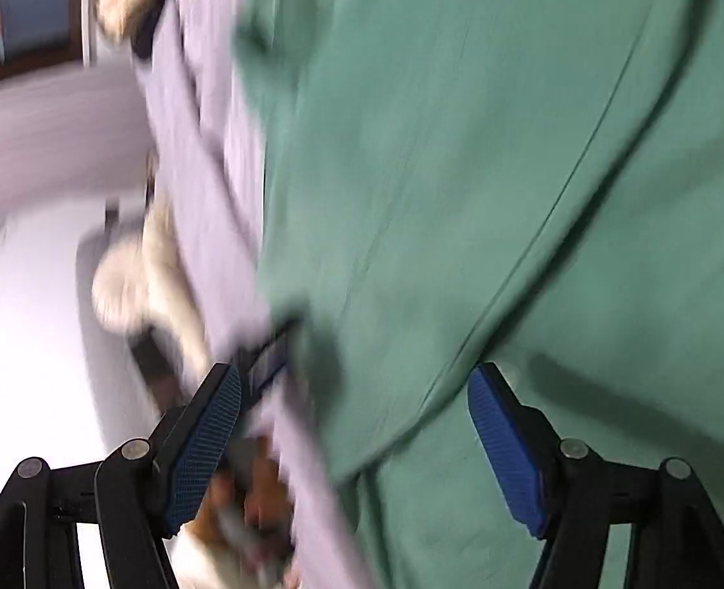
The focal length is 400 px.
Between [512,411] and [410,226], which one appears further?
[410,226]

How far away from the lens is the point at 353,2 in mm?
159

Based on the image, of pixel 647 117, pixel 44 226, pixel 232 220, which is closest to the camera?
pixel 647 117

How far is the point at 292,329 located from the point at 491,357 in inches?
6.01

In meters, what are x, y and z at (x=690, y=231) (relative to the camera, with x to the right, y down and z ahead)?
(0.084, -0.014, 0.074)

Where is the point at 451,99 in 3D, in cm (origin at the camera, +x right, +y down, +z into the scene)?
(3.3, -7.1, 13.0)

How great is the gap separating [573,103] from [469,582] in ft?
0.80

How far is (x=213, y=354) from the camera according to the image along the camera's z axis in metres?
0.80

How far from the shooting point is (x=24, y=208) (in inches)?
65.65

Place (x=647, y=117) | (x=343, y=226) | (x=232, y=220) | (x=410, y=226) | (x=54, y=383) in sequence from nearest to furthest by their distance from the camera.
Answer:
(x=647, y=117) → (x=410, y=226) → (x=343, y=226) → (x=232, y=220) → (x=54, y=383)

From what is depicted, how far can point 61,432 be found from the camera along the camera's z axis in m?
1.24

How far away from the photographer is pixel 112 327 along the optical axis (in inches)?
54.90

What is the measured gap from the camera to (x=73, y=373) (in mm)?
1377

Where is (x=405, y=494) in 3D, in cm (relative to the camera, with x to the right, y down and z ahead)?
(2.8, 12.8, 23.2)

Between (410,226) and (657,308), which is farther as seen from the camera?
(410,226)

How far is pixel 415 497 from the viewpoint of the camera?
221mm

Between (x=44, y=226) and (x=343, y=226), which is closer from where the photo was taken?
(x=343, y=226)

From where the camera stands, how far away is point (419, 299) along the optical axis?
0.18 meters

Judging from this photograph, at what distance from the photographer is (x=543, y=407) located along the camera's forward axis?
13.1cm

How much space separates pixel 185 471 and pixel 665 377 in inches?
4.95

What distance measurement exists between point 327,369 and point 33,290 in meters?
2.04

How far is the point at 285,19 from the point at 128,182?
230.9 cm

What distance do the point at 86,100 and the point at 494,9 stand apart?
81.62 inches
